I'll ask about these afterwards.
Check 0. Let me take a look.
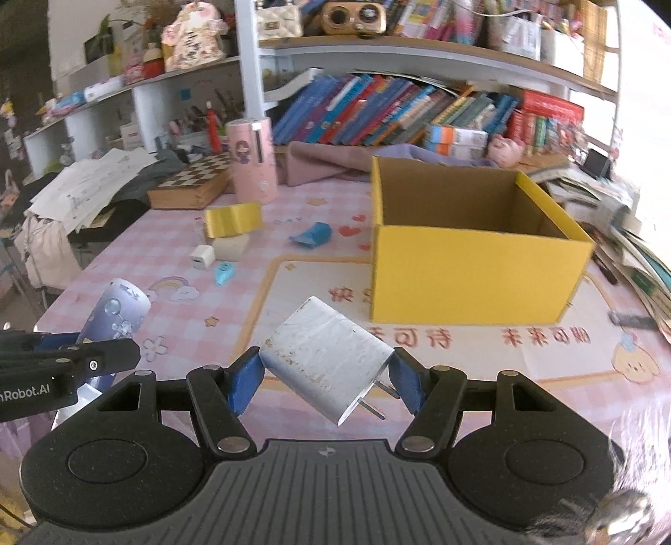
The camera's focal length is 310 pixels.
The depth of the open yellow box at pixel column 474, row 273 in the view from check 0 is 10.6 inches.
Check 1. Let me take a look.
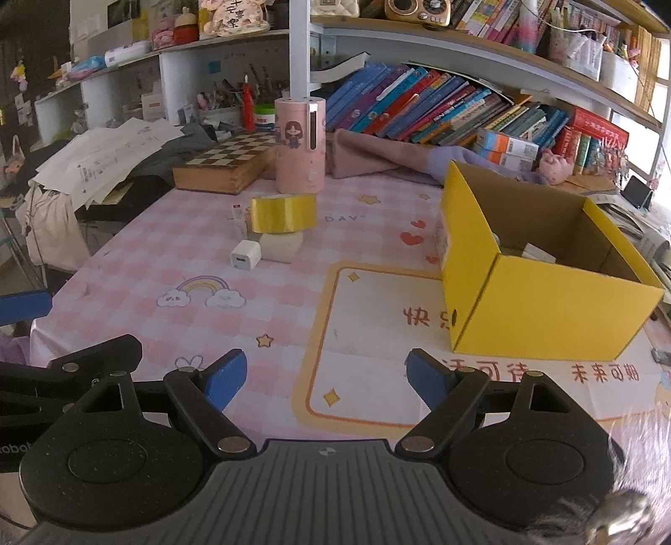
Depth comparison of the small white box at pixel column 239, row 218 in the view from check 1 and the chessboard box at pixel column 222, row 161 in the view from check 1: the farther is the chessboard box.
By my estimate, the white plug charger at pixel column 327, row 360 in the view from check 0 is 4.8 inches from the camera.
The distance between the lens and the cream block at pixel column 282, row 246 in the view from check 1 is 14.2 inches.
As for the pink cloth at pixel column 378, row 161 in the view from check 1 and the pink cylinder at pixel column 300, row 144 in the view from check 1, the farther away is the pink cloth.
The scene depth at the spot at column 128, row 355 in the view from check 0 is 5.6 inches.
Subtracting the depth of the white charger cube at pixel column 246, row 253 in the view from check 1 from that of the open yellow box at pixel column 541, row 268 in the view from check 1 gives -5.9 inches.
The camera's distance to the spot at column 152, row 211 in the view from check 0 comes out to 23.3 inches.
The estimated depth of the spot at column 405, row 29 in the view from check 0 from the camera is 21.0 inches.
